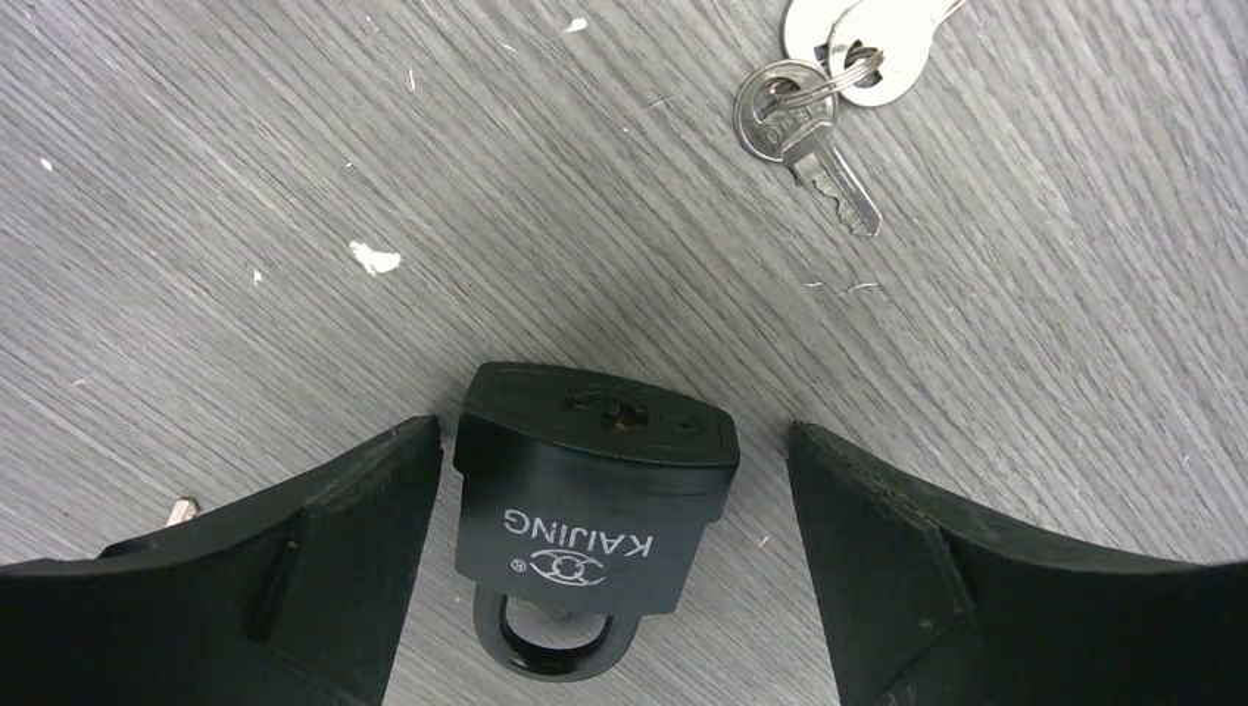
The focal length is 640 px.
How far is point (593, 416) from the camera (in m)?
0.127
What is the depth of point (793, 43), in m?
0.116
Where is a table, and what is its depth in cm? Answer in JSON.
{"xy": [295, 177], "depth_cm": 13.0}
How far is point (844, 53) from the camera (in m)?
0.116
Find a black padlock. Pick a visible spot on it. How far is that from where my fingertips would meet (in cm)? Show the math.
Where the fingertips would meet: at (610, 433), depth ≈ 14.9 cm
Black padlock: at (589, 515), depth ≈ 12.0 cm
Forward = object depth − fingertip depth = 12.0 − 14.9 = -2.9 cm
Right of the fingertips ≈ -0.3 cm
Down from the fingertips ≈ 1.2 cm
Distance = √(forward² + right² + down²) = √((-2.9)² + (-0.3)² + 1.2²) = 3.2 cm
